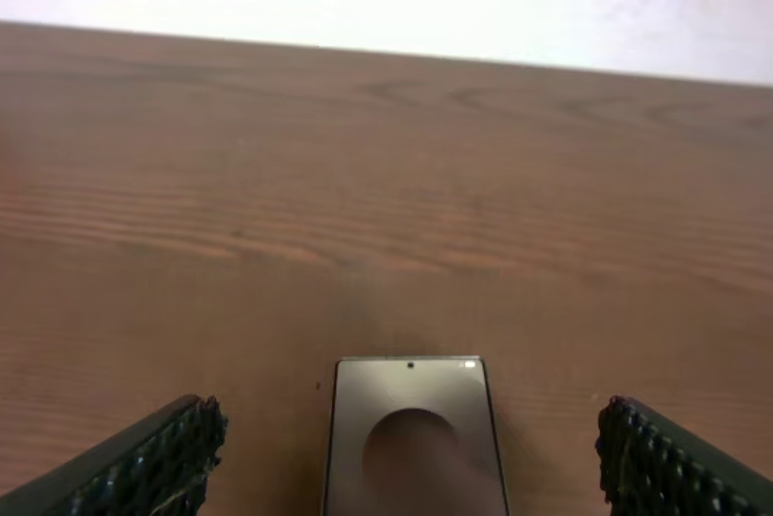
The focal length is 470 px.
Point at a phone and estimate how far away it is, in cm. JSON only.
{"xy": [412, 465], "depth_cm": 20.3}
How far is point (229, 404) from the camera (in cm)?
22.2
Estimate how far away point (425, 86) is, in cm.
48.1
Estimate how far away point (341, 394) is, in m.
0.222
